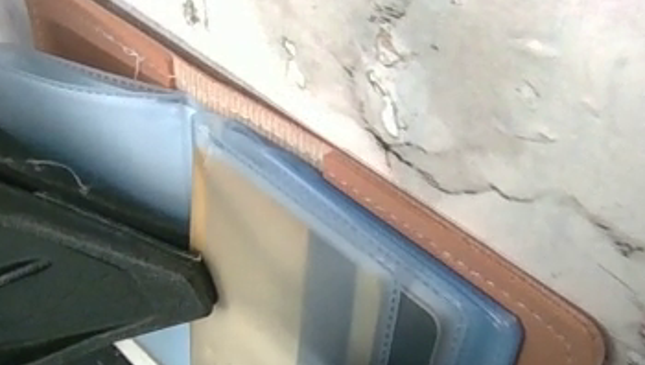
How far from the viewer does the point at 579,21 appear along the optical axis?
0.327 feet

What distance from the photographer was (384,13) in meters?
0.12

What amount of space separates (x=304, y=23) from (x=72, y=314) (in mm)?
86

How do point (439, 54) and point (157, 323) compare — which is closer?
point (439, 54)

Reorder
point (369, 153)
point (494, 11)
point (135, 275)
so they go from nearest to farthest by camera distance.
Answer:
point (494, 11) < point (369, 153) < point (135, 275)

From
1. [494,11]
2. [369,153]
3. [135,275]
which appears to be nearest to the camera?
[494,11]

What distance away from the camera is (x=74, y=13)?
0.19 meters

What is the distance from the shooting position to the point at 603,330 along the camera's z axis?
11.3 cm

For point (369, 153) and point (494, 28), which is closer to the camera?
point (494, 28)

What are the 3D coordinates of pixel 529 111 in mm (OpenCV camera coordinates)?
(28, -9, 110)

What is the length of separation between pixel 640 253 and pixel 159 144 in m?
0.10

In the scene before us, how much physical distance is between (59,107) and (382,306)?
90 millimetres

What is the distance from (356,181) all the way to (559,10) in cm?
5.1

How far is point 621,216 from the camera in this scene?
104 millimetres

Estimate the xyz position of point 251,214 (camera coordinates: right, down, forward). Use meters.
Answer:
(-0.014, 0.007, 0.160)

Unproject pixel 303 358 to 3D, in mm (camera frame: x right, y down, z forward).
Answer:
(-4, 37, 165)

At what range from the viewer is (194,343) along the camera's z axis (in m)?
0.20

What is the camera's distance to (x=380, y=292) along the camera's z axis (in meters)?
0.14

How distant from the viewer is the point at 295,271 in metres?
0.16

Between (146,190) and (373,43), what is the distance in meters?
0.07

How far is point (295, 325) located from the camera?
0.533 feet
